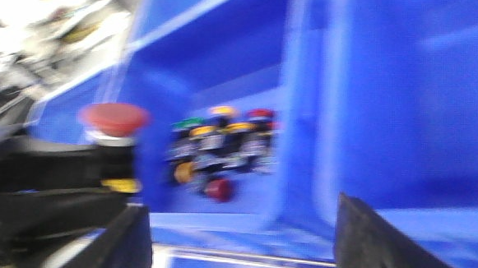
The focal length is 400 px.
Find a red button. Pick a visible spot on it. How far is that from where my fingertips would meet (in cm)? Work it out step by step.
Where the fingertips would meet: pixel (244, 231), depth ~ 11.7 cm
Red button: pixel (219, 189), depth ~ 61.0 cm
Forward = object depth - fingertip depth = 61.0 - 11.7 = 49.3 cm
Right of the fingertips ~ -2.6 cm
Down from the fingertips ~ 7.2 cm
Total distance = sqrt(forward**2 + right**2 + down**2) = sqrt(49.3**2 + (-2.6)**2 + 7.2**2) = 49.9 cm
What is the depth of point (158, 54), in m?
0.724
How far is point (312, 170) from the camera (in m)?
0.373
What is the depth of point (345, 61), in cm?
35.2
